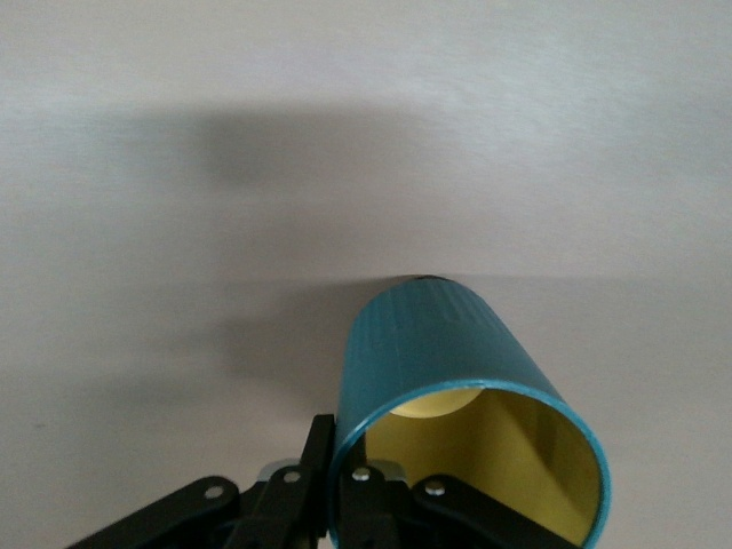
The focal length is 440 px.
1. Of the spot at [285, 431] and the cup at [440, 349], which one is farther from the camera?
the spot at [285, 431]
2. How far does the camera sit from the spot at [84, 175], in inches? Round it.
8 inches
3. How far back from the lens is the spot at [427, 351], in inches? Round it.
5 inches
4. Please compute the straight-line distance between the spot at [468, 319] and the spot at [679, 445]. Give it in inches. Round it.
7 inches
